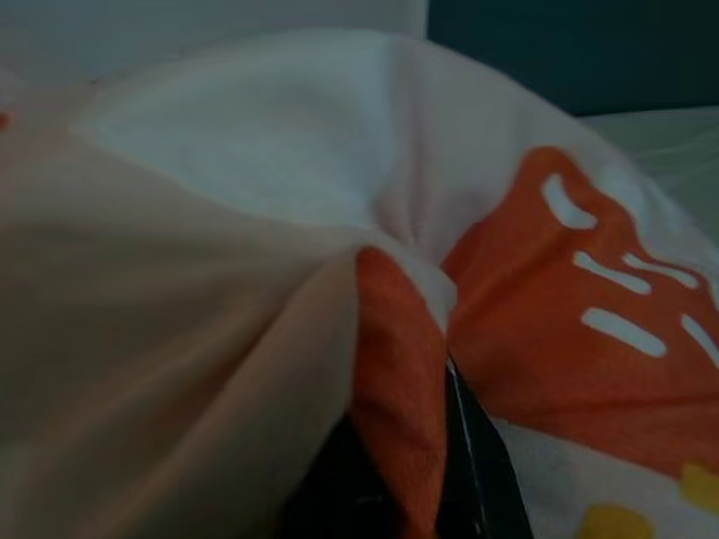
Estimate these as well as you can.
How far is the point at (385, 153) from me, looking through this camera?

Roughly 0.117 meters.

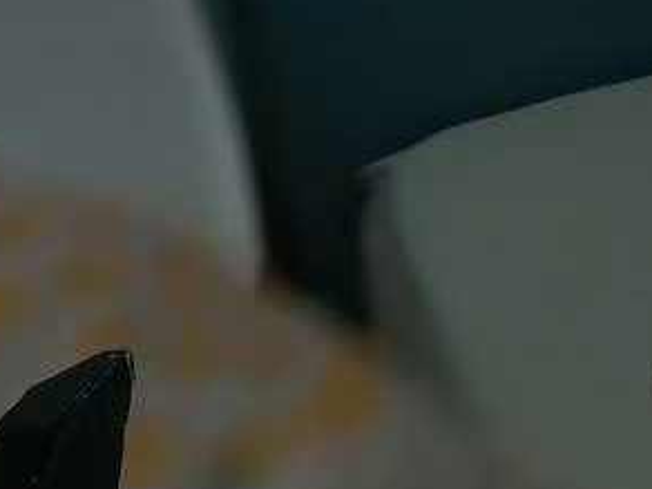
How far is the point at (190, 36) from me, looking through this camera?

Roughly 0.427 meters.

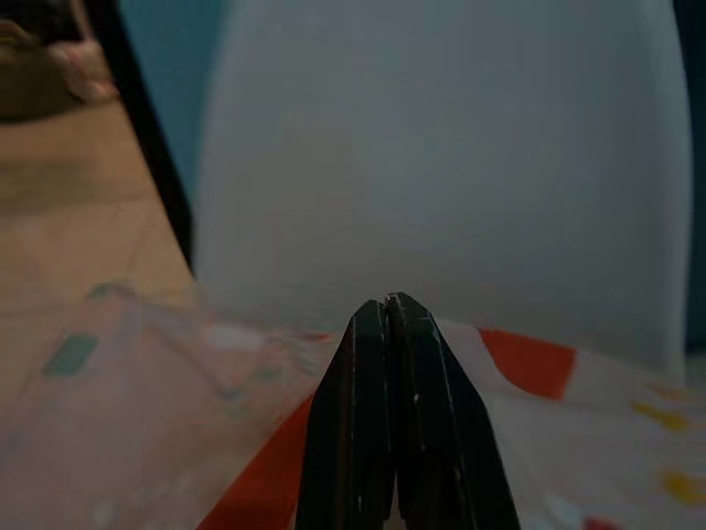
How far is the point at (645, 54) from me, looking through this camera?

Roughly 0.251 meters.

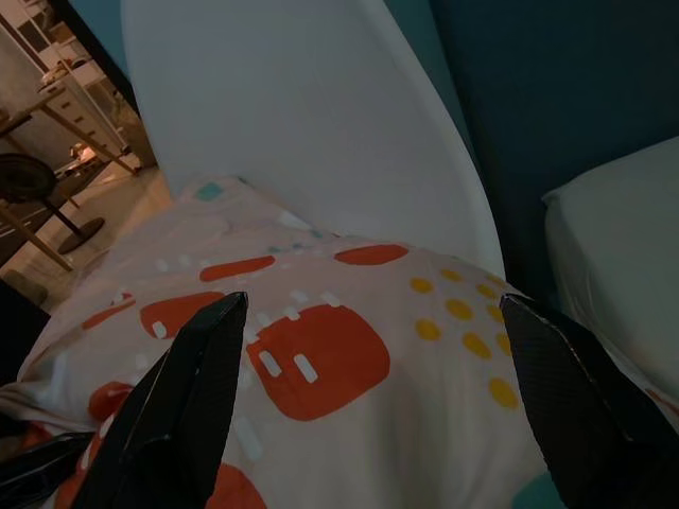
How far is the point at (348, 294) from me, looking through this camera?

Roughly 0.255 meters.

